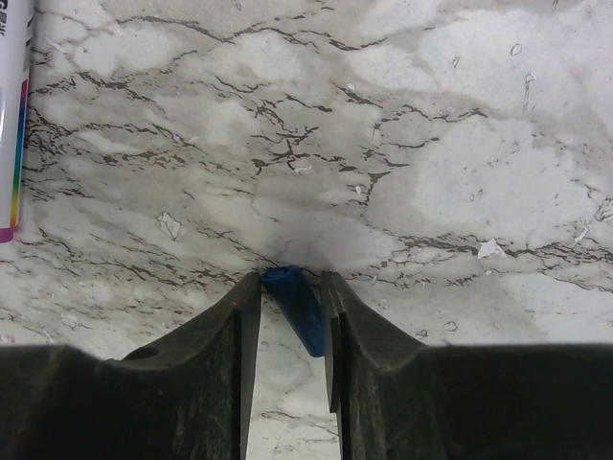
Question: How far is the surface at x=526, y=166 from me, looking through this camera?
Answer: 13.1 centimetres

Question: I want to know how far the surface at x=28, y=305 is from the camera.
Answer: 16.1 centimetres

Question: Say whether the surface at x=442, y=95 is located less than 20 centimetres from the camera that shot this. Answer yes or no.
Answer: Yes

